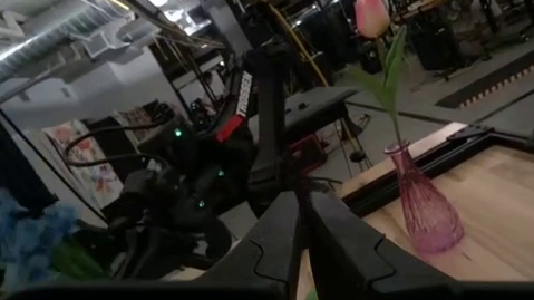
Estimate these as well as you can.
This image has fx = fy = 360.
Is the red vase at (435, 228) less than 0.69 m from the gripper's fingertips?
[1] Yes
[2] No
1
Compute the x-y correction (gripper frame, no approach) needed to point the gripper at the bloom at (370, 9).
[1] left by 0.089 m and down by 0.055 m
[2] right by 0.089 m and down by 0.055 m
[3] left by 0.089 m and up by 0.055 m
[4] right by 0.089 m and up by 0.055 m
4
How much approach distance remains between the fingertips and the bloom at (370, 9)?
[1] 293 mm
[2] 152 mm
1
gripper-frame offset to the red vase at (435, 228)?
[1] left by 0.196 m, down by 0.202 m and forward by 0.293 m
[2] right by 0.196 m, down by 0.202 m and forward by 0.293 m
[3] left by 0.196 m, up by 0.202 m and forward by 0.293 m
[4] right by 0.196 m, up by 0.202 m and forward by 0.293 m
2
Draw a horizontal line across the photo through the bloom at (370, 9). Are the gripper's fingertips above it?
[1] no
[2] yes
1
